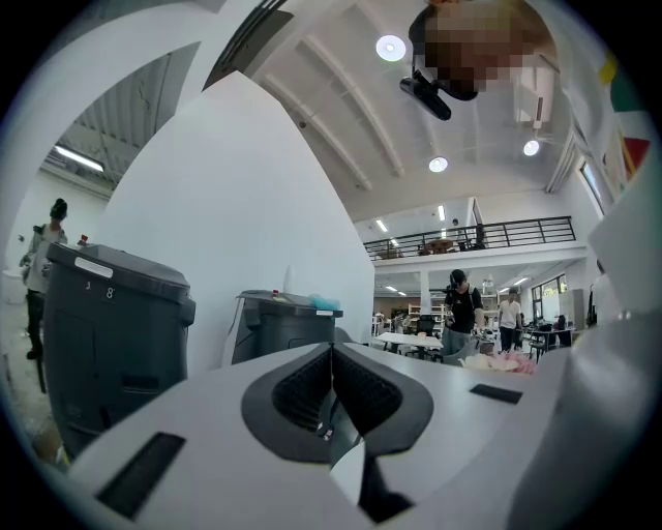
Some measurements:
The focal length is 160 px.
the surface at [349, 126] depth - 366 cm.
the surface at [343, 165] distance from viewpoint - 485 cm.
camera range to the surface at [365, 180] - 532 cm.
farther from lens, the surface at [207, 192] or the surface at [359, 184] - The surface at [359, 184].
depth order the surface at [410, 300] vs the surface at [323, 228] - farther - The surface at [410, 300].
